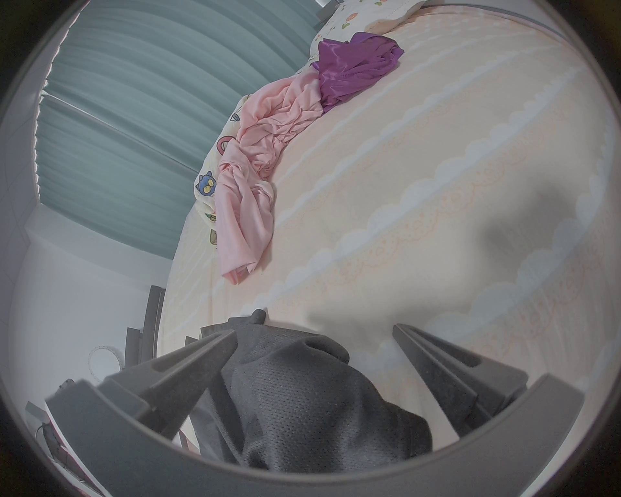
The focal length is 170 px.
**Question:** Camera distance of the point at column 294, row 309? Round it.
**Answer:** 13 cm

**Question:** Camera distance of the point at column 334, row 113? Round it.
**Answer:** 20 cm

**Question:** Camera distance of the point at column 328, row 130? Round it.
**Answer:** 20 cm

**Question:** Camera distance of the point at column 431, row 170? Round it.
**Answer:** 9 cm

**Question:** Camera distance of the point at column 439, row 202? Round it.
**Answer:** 8 cm

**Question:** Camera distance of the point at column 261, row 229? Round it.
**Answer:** 19 cm

